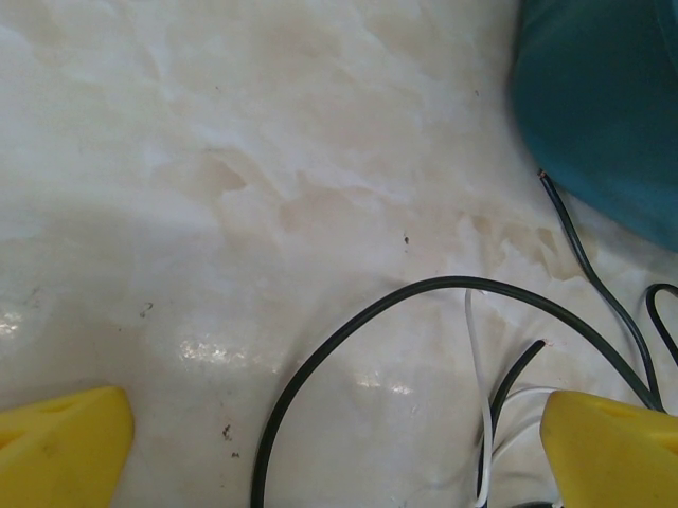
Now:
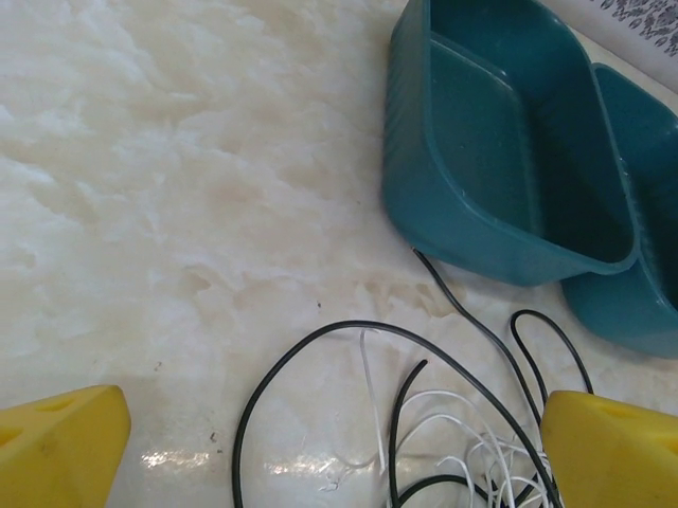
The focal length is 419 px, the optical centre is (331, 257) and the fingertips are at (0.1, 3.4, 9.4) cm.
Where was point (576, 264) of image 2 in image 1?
out of view
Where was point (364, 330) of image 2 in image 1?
[472, 291]
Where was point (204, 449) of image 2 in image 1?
[212, 449]
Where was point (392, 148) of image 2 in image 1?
[536, 19]
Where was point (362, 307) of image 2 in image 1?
[465, 252]
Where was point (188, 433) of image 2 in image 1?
[187, 422]
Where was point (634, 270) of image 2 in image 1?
out of view
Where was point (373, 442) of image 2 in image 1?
[457, 454]
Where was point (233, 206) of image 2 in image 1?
[295, 61]
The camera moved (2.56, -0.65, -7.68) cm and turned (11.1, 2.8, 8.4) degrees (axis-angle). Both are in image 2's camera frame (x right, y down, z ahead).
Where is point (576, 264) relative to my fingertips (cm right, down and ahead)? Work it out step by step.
Match in image 1: out of view, so can't triangulate
Depth ≈ 22.0 cm
Right of the camera ≈ 13.0 cm
Down from the camera ≈ 0.3 cm
Offset = (right, down, depth) − fingertips = (13.0, 0.3, 22.0) − (0.1, 3.4, 9.4) = (12.9, -3.1, 12.6) cm
Is that point where the fingertips would close? no
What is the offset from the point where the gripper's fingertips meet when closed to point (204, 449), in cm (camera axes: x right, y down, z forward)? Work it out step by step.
Match in image 1: (212, 449)
Lens distortion: small
Without the rotation = (212, 449) rotated by (-11.1, -2.8, -8.4) degrees = (213, 582)
Parallax in y = 582 − 449 = 133 px
Pixels from centre = 582 − 257 = 325 px
Depth = (focal length × move down − pixels from centre × move ahead) ÷ parallax = (419 × (-0.65) − 325 × (-7.68)) ÷ 133 = (-272.35 − (-2496)) ÷ 133 = 2223.65 ÷ 133 = 16.7 cm
Right of the camera = (x − centre x) × depth ÷ focal length = (204 − 331) × 16.7 ÷ 419 = -5.1 cm
Down from the camera = (y − centre y) × depth ÷ focal length = (449 − 257) × 16.7 ÷ 419 = 7.7 cm
Offset = (right, down, depth) − fingertips = (-5.1, 7.7, 16.7) − (0.1, 3.4, 9.4) = (-5.2, 4.3, 7.3) cm
Is that point where the fingertips would close? no
